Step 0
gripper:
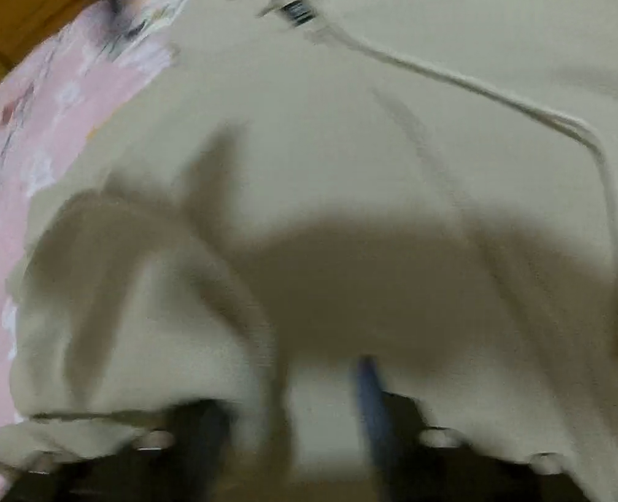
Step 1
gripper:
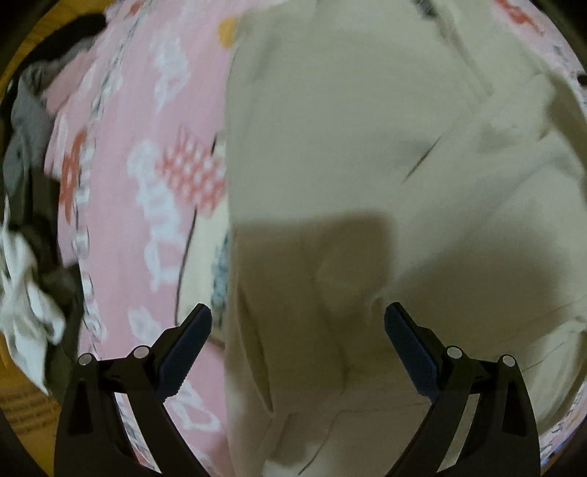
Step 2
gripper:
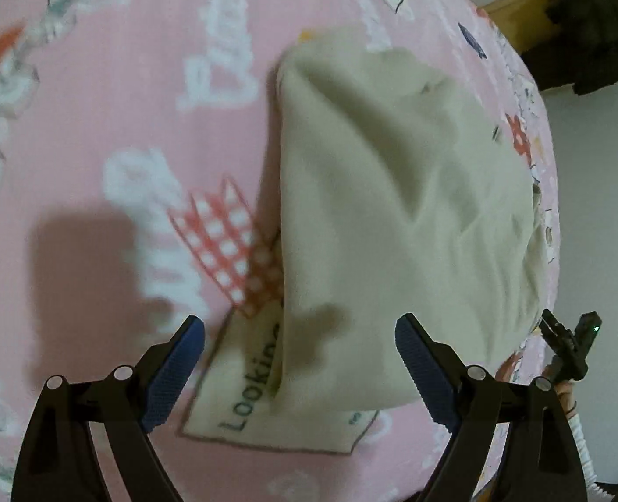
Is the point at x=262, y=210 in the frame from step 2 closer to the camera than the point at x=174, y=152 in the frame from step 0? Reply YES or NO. YES
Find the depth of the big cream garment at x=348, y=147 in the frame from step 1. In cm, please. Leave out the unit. 13.9
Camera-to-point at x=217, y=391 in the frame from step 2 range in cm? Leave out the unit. 16.4
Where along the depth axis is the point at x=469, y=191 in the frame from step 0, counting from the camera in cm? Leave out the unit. 15.6
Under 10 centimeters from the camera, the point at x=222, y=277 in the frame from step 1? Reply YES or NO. NO
